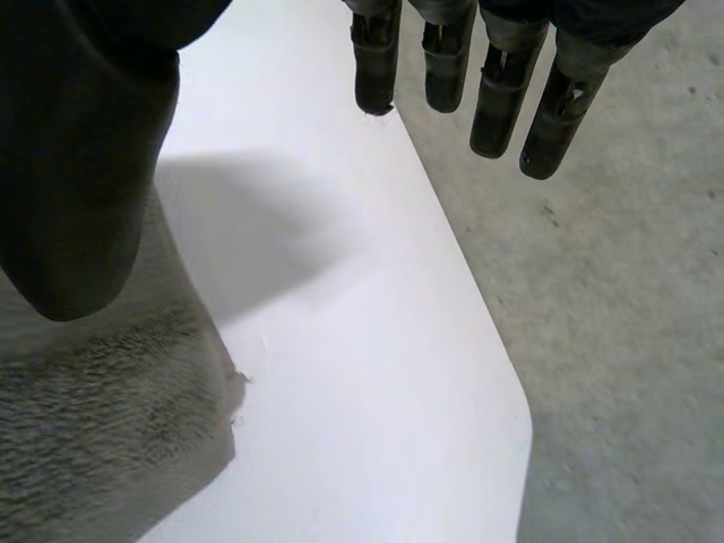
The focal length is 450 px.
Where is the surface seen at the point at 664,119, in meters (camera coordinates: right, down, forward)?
(0.292, -0.141, 0.420)

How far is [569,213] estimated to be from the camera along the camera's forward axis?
48.0cm

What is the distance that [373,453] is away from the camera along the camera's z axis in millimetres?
276

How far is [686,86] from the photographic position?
407mm

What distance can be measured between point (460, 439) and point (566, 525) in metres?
0.35

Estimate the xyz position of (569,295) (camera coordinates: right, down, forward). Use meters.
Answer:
(0.240, 0.032, 0.504)

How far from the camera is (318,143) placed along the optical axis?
0.36 metres

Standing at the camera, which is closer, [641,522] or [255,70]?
[255,70]

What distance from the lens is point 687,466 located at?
50.1cm

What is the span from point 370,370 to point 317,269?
0.252 feet

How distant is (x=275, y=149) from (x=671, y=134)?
37.5 cm

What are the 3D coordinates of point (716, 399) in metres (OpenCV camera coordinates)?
(0.381, 0.140, 0.469)

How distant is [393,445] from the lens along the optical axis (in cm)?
29.4

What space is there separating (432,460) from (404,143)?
337 millimetres

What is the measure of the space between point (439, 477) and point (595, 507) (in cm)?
36.7

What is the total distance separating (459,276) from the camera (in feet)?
1.66

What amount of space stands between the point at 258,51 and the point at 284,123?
0.198 ft

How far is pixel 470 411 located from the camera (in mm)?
411

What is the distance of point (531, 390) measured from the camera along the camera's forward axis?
0.56 metres

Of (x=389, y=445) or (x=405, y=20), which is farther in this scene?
(x=405, y=20)

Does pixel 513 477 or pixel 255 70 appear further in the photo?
pixel 513 477
